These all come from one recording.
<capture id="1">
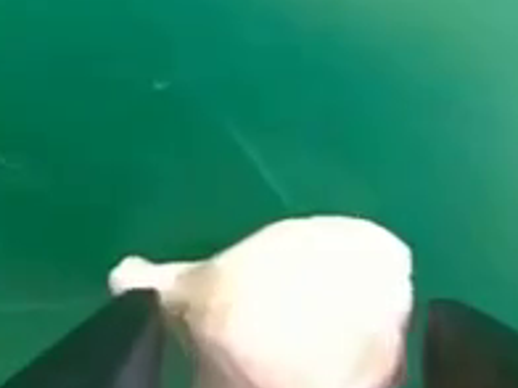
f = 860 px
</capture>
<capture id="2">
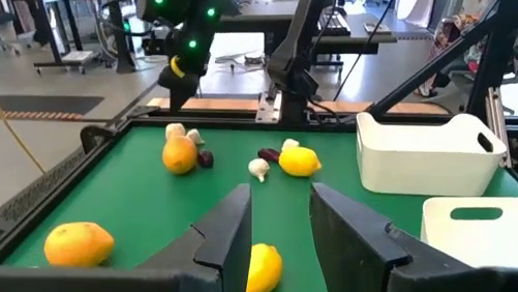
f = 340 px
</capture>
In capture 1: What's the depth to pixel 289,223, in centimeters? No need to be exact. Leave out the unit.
11
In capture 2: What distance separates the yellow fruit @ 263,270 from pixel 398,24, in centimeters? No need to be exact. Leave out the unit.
584
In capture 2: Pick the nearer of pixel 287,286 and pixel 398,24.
pixel 287,286
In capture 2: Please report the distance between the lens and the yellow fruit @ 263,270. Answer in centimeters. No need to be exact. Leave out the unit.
35
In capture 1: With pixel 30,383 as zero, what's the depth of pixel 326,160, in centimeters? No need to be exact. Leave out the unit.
4
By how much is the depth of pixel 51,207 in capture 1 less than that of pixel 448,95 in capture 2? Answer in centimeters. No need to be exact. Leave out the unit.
266
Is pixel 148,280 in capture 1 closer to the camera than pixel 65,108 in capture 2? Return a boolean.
True
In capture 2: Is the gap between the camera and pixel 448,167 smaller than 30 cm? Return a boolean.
False
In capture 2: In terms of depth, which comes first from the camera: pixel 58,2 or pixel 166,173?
pixel 166,173
